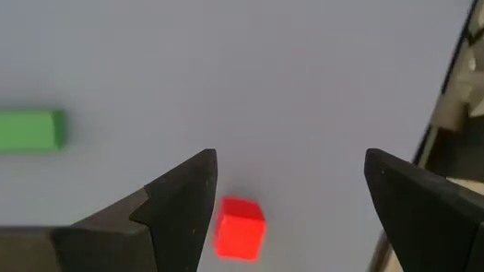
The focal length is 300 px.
Input: does the gripper need to shift left to line up with the small red cube
(yes/no)
Output: yes
Input: Please report the left/right offset of the green bar from the gripper. Roughly is fine. Tell me briefly.
Output: Around 6 in to the left.
Input: Moving forward 1.9 in along where it's aimed, does the hand stay short of the small red cube? (yes/no)
Output: yes
